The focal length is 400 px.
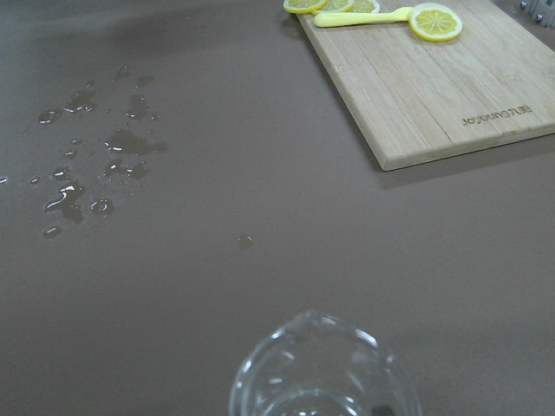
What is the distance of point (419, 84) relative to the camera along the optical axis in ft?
1.355

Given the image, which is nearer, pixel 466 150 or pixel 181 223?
pixel 181 223

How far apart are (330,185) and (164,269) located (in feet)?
0.520

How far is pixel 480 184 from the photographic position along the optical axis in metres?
0.349

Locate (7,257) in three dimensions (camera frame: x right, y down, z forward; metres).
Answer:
(-0.224, 0.042, 0.330)

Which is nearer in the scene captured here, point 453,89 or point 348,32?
point 453,89

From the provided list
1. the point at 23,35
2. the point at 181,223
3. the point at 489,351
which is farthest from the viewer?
the point at 23,35

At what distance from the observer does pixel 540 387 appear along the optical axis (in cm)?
24.6

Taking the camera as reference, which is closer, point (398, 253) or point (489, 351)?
point (489, 351)

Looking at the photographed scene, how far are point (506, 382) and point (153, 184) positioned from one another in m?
0.315

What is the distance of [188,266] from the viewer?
12.41 inches

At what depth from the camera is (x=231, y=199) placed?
355mm

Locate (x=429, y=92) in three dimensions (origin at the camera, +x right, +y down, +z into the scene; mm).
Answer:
(152, -115, 404)

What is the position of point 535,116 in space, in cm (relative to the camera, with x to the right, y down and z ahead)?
(23.9, -8.4, 37.3)

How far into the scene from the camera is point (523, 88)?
1.308 feet

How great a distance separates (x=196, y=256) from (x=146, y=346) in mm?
75

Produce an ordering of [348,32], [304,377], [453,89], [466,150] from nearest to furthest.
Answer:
1. [304,377]
2. [466,150]
3. [453,89]
4. [348,32]

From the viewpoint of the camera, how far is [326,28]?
494 millimetres

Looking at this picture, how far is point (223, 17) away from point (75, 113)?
24.8 centimetres

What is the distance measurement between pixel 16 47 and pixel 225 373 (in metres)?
0.542

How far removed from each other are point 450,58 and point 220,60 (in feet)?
0.875

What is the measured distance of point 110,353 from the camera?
276mm

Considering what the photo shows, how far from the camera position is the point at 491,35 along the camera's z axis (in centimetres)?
46.2
